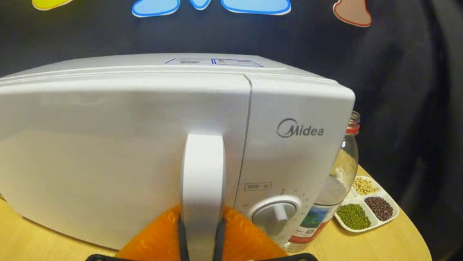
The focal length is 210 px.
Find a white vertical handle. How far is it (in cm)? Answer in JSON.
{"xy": [203, 161], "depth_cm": 10.3}
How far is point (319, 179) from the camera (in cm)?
12.8
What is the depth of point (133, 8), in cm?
38.8
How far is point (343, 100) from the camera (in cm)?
10.1
